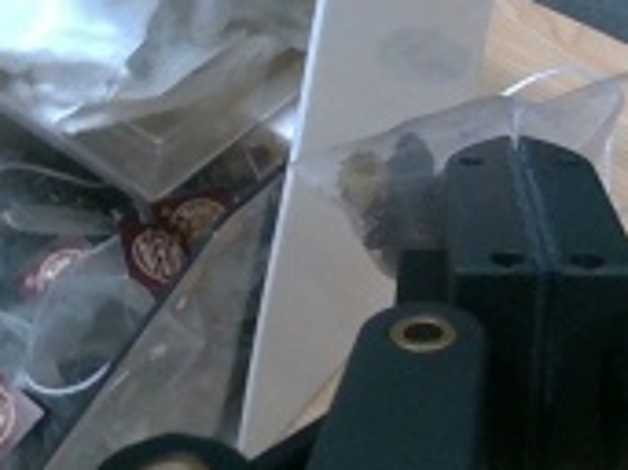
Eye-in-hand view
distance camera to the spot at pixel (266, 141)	19.7 centimeters
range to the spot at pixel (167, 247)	20.4 centimeters
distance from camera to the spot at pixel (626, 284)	7.8 centimeters
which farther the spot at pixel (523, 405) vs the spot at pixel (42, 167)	the spot at pixel (42, 167)
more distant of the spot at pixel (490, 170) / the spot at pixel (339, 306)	the spot at pixel (339, 306)
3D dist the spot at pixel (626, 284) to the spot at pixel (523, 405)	1.7 centimeters
